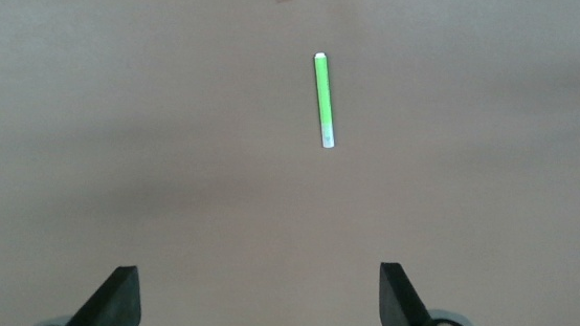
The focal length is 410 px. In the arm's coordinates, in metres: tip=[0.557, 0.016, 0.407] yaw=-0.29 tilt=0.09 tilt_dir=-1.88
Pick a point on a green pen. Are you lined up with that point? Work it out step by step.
Green pen: at (319, 60)
Going straight down, the gripper lands at: (280, 109)
Error right in the image ≈ 0.056 m
Error up in the image ≈ 0.068 m
Image right, in the arm's axes = (cos(yaw), sin(yaw)) = (cos(-0.29), sin(-0.29)) = (0.958, -0.286)
Image up, in the arm's axes = (-sin(yaw), cos(yaw)) = (0.286, 0.958)
Move = error right × image right + error up × image up = 0.056 × (0.958, -0.286) + 0.068 × (0.286, 0.958) = (0.073, 0.049) m
Target = tip + move = (0.557, 0.016) + (0.073, 0.049) = (0.630, 0.065) m
Distance to move = √(0.073² + 0.049²) = 0.088 m
Lined up (within 0.02 m)? 0.088 ≥ 0.02, so no
